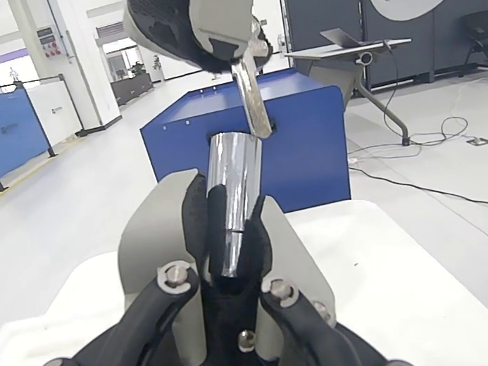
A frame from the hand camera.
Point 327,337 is 236 mm above the tabletop.
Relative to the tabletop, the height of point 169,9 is 319 mm.
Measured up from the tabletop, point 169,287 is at 246 mm.
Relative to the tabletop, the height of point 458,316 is 0 mm.
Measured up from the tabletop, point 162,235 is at 254 mm.
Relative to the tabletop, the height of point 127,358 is 242 mm.
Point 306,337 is 236 mm above the tabletop.
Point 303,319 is 237 mm above the tabletop.
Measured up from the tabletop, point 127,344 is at 243 mm.
